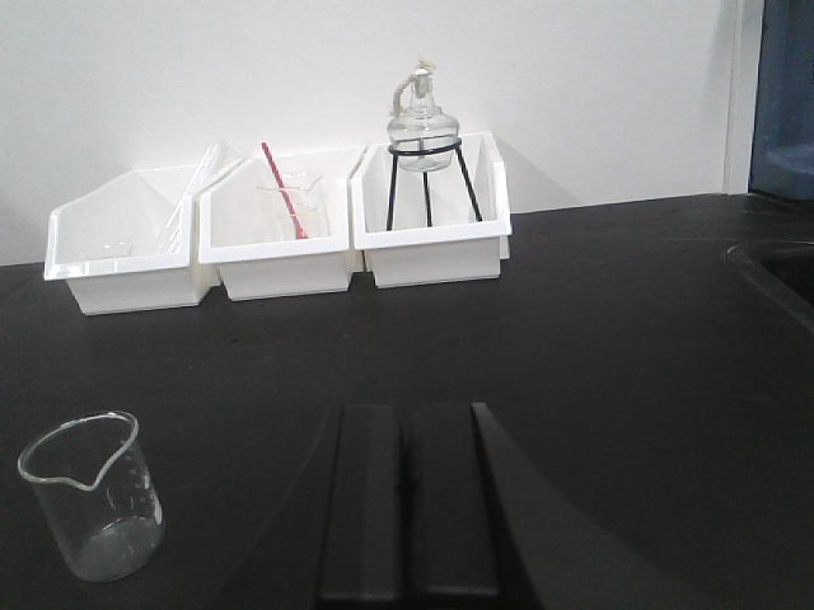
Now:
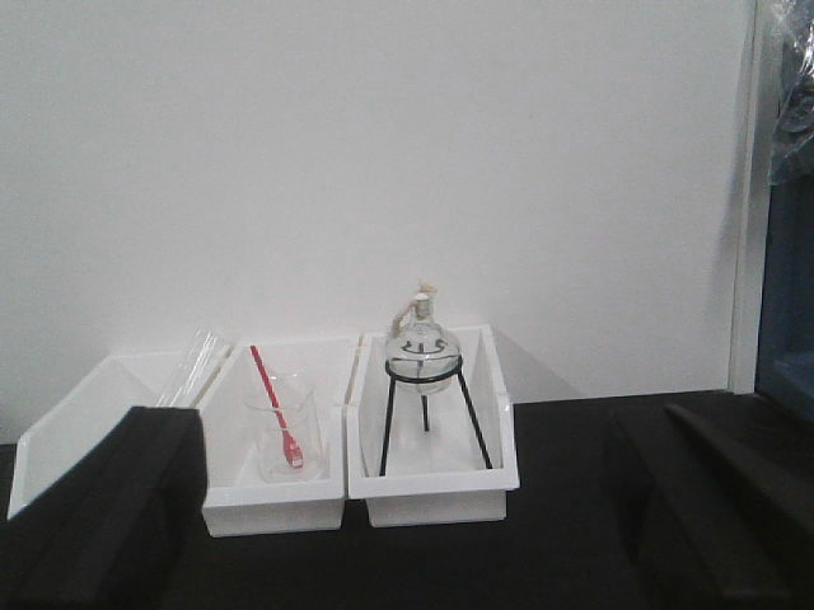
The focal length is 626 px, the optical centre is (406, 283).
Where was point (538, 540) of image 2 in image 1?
[530, 287]
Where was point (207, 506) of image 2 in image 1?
[226, 261]
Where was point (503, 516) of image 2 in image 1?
[497, 274]
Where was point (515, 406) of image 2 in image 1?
[515, 213]
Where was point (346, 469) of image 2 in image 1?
[351, 228]
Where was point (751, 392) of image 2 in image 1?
[744, 191]
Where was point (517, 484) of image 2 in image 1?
[508, 233]
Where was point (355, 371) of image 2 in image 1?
[360, 163]
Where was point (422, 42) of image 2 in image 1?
out of view
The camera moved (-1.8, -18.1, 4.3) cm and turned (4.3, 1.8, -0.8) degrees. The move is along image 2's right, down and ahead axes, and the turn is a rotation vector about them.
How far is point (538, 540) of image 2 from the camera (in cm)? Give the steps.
Same point in image 1: (530, 287)
Lens distortion: small
Without the rotation = (530, 287) rotated by (-4.3, -1.8, 0.8) degrees = (510, 336)
Parallax in y = 336 - 540 = -204 px
Pixels from centre = 336 - 283 = 53 px
Depth = (focal length * move down - pixels from centre * move ahead) / parallax = (626 * (-18.1) - 53 * 4.3) / (-204) = (-11330.6 - 227.9) / (-204) = -11558.5 / (-204) = 56.7 cm
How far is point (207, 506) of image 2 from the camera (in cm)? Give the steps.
Same point in image 1: (226, 261)
Lens distortion: small
Without the rotation = (226, 261) rotated by (-4.3, -1.8, 0.8) degrees = (204, 305)
Parallax in y = 305 - 506 = -201 px
Pixels from centre = 305 - 283 = 22 px
Depth = (focal length * move down - pixels from centre * move ahead) / parallax = (626 * (-18.1) - 22 * 4.3) / (-201) = (-11330.6 - 94.6) / (-201) = -11425.2 / (-201) = 56.8 cm
